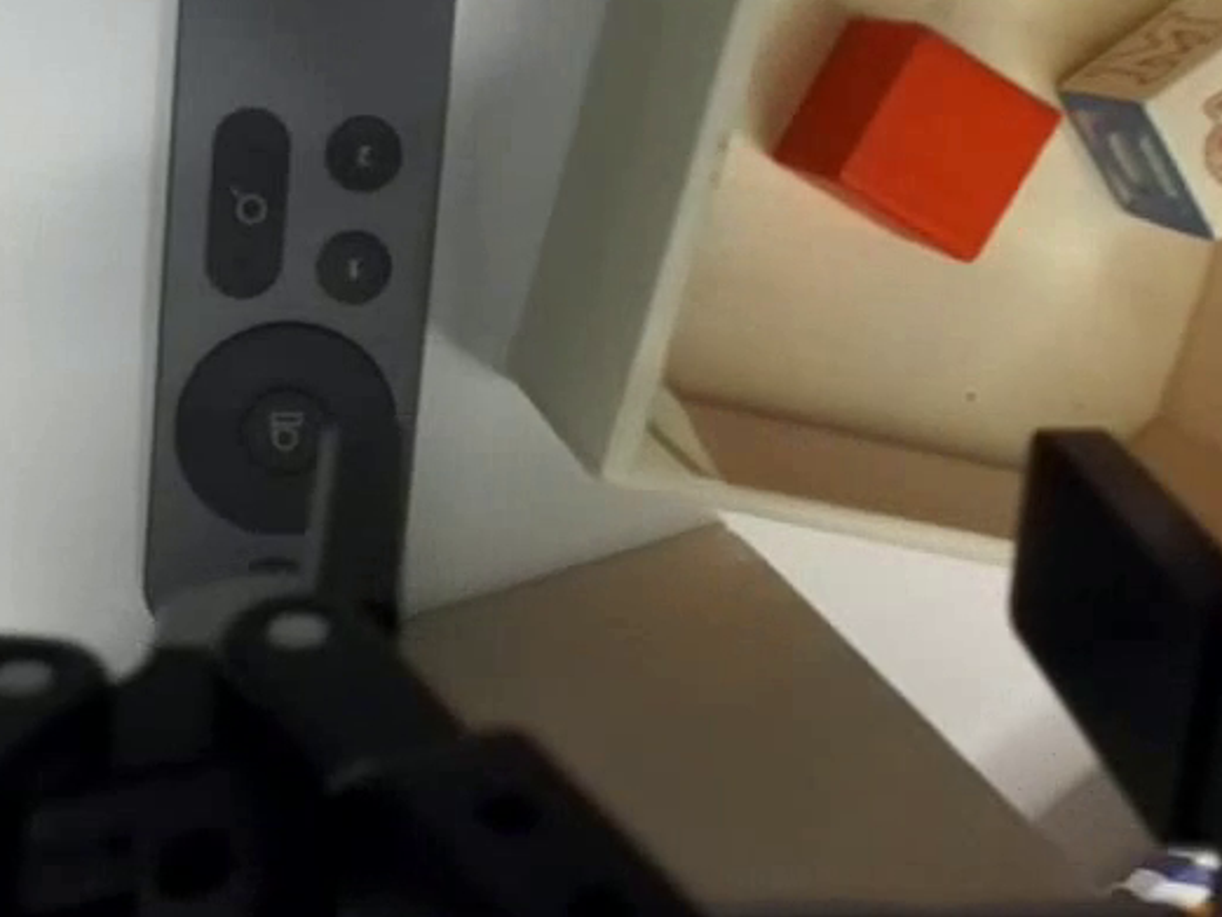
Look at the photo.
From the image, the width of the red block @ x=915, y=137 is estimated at 4 centimetres.
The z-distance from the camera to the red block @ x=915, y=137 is 28 centimetres.
